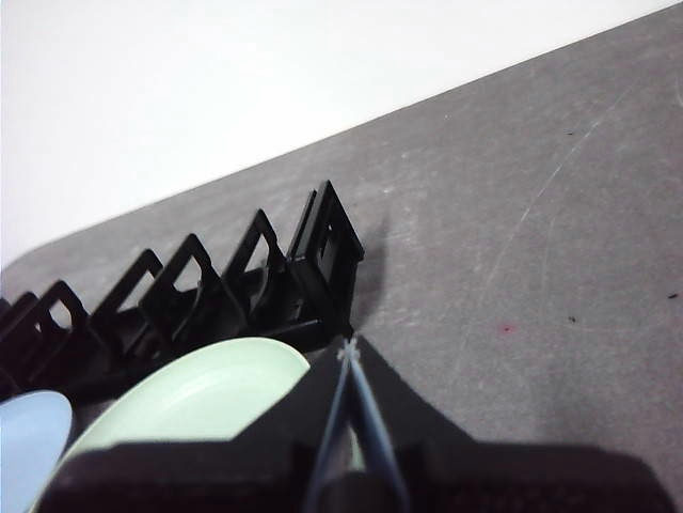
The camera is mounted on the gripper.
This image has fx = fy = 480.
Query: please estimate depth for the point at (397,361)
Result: 31.3 cm
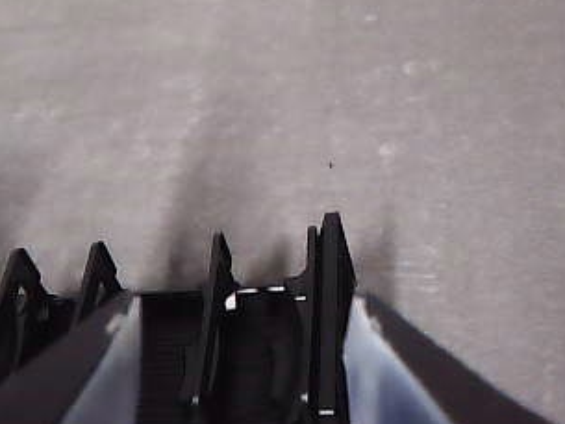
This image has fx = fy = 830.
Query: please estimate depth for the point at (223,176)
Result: 59.5 cm
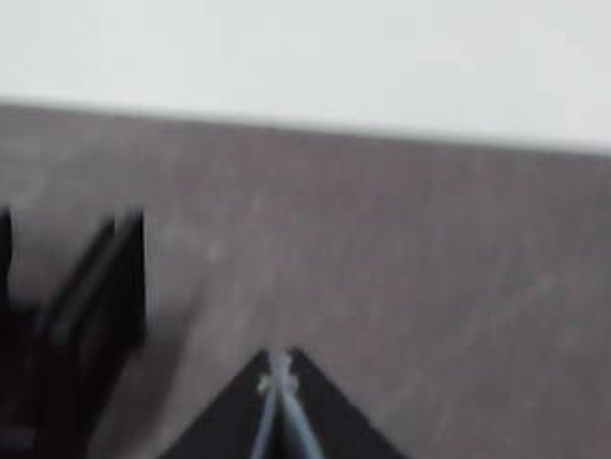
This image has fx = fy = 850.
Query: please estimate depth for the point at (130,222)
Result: 41.3 cm
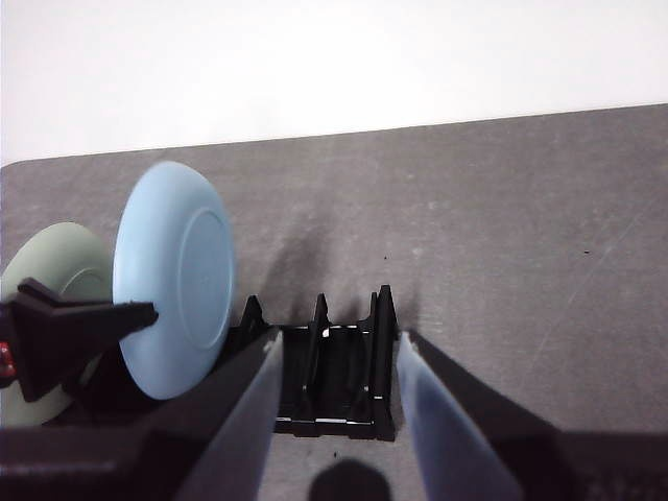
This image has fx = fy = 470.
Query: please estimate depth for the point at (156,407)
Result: 47.6 cm
